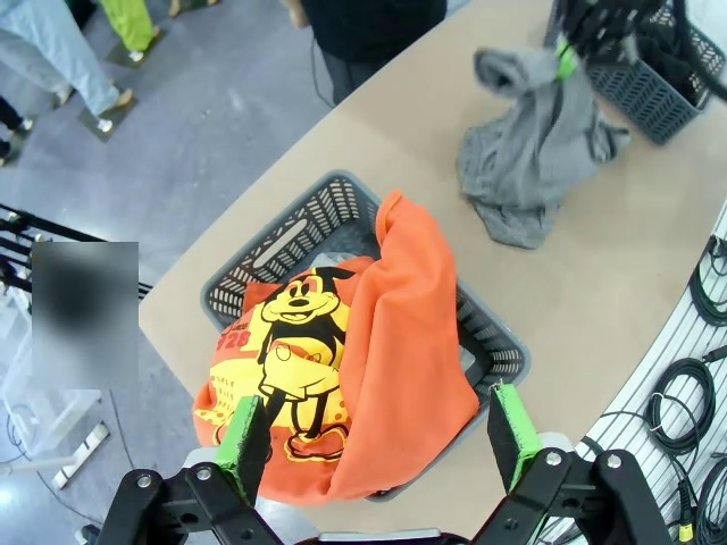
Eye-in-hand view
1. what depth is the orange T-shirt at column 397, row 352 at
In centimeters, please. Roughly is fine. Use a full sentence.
The orange T-shirt at column 397, row 352 appears at a camera distance of 38 cm.
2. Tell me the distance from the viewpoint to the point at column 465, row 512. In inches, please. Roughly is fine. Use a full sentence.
The estimated depth of the point at column 465, row 512 from the camera is 19 in.
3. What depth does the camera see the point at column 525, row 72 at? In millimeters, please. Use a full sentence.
The z-distance from the camera to the point at column 525, row 72 is 357 mm.
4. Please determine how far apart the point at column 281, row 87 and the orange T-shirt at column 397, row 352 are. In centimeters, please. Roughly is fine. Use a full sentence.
A string stretched from the point at column 281, row 87 to the orange T-shirt at column 397, row 352 would measure 162 cm.
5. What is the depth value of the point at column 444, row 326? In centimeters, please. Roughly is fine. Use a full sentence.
The estimated depth of the point at column 444, row 326 from the camera is 41 cm.
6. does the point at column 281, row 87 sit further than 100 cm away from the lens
Yes
